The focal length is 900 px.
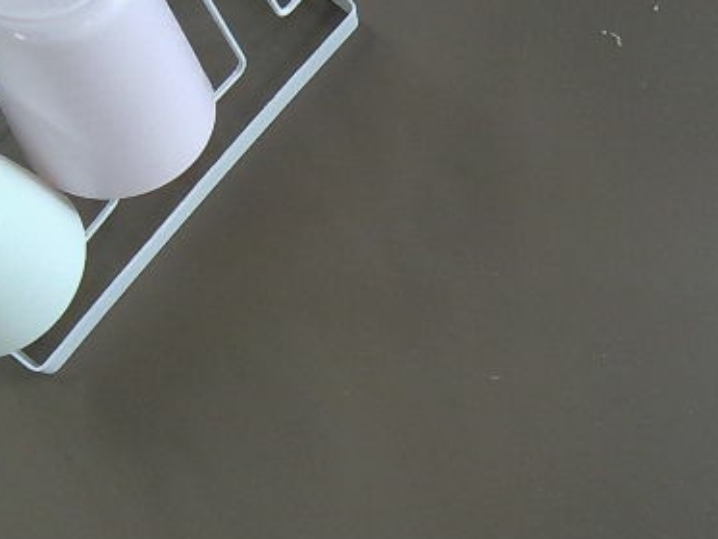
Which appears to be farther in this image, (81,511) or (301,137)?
(301,137)

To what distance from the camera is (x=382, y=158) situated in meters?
0.432

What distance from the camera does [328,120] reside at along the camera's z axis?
0.438 m

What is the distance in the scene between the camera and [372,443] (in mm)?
402

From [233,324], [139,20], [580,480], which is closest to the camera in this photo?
[139,20]

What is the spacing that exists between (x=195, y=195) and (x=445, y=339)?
0.442 ft

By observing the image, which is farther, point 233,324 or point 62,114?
point 233,324

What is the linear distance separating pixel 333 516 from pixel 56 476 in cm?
12.5

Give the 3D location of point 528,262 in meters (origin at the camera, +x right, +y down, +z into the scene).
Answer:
(0.079, -0.003, 0.414)

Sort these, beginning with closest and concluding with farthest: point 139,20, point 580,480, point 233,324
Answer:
point 139,20 → point 580,480 → point 233,324

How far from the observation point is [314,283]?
0.421m

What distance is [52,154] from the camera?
32.6 cm

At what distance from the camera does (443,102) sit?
0.435m

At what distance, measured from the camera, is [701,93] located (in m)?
0.426

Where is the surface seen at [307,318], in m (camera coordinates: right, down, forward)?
(-0.024, 0.023, 0.417)

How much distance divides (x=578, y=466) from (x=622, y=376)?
46 millimetres

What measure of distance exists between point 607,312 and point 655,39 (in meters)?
0.140

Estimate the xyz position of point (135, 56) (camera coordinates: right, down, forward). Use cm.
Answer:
(-7.2, -6.9, 30.0)

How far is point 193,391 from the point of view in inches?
16.29

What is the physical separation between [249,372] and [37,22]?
0.609 ft

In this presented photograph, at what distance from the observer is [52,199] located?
0.332 metres

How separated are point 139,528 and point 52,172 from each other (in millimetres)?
164

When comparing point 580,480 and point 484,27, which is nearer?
point 580,480
